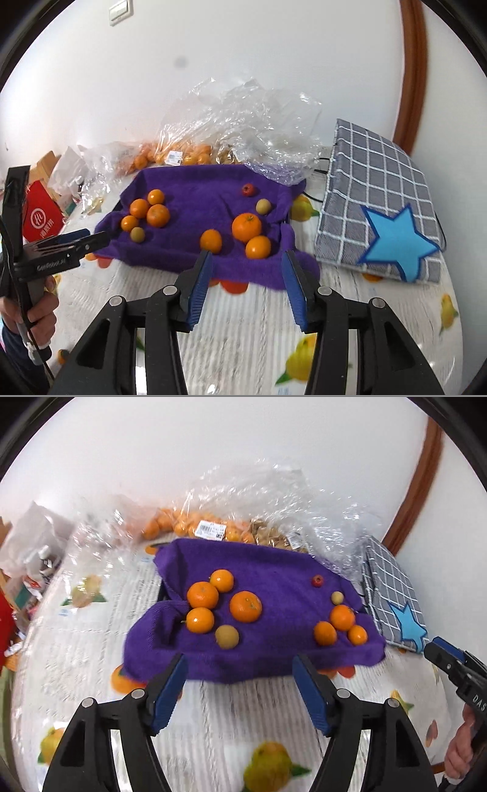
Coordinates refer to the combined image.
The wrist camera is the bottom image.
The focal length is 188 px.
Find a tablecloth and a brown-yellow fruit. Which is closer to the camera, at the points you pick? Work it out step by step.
Tablecloth: pixel (243, 731), depth ≈ 16.4 cm
Brown-yellow fruit: pixel (226, 636), depth ≈ 20.7 cm
Depths: 16.4 < 20.7
Closer to the camera: tablecloth
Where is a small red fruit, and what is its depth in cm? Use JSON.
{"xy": [317, 579], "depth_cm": 32.8}
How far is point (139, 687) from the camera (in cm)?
16.7
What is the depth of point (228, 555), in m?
0.313
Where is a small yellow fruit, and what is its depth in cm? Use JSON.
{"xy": [337, 597], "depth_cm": 30.3}
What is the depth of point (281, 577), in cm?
32.6
